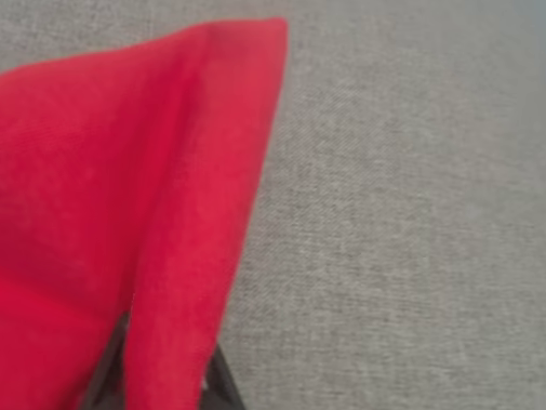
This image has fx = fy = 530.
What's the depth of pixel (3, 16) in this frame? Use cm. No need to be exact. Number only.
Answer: 13
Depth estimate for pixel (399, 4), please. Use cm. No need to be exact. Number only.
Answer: 20
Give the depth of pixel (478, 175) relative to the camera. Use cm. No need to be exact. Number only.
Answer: 17
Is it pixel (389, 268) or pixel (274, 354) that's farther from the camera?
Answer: pixel (389, 268)
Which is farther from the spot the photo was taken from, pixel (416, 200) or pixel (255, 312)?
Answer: pixel (416, 200)
